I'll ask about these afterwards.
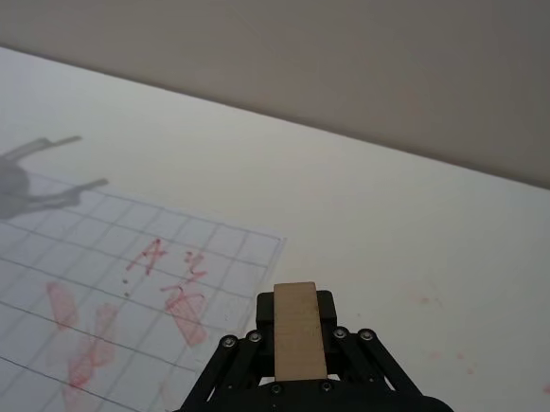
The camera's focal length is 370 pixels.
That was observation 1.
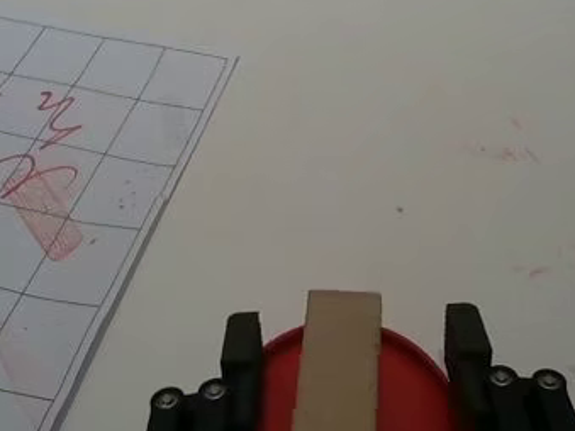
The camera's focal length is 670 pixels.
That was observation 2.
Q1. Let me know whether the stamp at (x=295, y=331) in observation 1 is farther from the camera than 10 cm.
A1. Yes.

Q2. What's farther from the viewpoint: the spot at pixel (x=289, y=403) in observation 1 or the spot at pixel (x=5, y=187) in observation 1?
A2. The spot at pixel (x=5, y=187) in observation 1.

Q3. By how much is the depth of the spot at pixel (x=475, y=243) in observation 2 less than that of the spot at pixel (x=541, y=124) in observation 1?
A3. 9.3 cm.

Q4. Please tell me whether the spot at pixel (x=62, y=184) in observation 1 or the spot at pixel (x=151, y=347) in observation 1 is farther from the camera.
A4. The spot at pixel (x=62, y=184) in observation 1.

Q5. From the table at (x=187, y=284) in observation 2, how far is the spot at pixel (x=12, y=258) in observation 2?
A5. 5.6 cm.

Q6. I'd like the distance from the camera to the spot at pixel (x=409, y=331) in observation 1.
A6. 24.7 cm.

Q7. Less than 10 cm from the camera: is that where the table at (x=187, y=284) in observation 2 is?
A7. No.

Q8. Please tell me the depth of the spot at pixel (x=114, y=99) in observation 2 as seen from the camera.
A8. 25.7 cm.

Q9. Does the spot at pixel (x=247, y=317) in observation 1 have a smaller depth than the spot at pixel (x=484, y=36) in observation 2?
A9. Yes.

